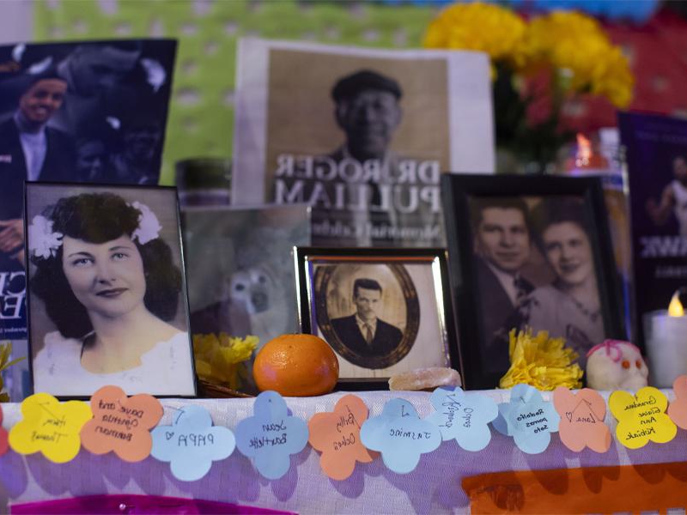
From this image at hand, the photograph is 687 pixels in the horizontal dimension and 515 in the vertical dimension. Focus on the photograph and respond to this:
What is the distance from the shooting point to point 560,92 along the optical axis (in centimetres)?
123

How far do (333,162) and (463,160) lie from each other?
18cm

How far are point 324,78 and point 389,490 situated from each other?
25.1 inches

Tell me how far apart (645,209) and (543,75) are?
0.56 meters

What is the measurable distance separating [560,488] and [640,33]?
117 cm

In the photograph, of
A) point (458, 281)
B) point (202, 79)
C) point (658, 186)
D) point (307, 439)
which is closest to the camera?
point (307, 439)

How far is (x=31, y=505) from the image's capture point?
0.59 metres

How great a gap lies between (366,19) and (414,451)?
1.06m

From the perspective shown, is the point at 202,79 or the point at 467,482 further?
the point at 202,79

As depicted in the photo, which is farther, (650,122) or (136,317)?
(650,122)

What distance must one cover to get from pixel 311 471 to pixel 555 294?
1.30 ft

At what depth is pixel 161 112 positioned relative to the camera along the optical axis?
3.06 feet

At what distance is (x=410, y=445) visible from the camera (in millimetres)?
642

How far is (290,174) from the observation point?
104 centimetres

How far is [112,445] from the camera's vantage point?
0.59 meters

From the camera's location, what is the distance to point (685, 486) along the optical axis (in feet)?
2.34

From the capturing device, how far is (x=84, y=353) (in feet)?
2.26

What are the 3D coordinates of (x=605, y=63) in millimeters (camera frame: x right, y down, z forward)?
(415, -308, 1189)

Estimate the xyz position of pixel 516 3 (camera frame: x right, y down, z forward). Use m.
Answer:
(0.35, -0.51, 1.52)

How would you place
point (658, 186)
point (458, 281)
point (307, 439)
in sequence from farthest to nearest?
point (658, 186) → point (458, 281) → point (307, 439)

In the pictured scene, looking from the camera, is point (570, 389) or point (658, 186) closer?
point (570, 389)

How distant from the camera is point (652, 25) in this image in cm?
155

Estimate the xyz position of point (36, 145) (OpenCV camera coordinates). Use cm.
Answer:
(-37, -13, 90)
